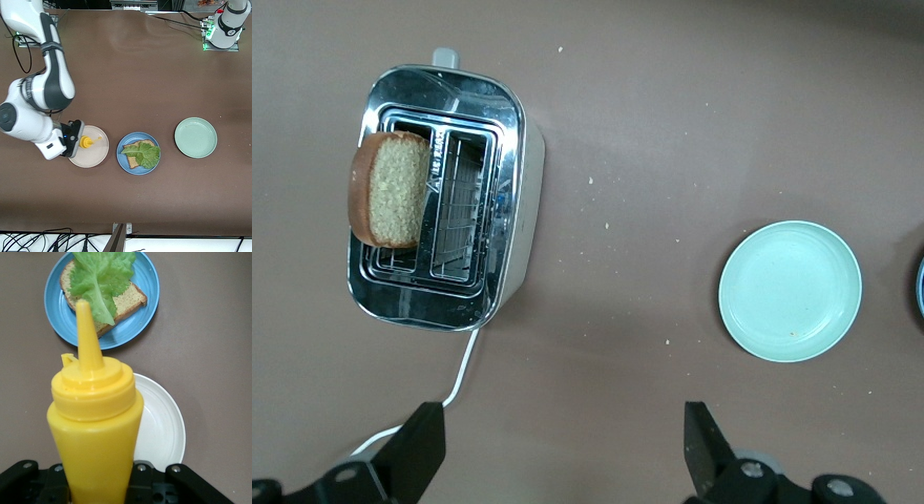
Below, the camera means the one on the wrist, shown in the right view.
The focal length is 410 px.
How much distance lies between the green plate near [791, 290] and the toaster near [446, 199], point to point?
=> The straight-line distance between the green plate near [791, 290] and the toaster near [446, 199] is 471 millimeters.
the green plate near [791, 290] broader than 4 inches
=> Yes
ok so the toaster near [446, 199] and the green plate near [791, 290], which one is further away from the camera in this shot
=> In this photo, of the toaster near [446, 199] and the green plate near [791, 290], the more distant one is the green plate.
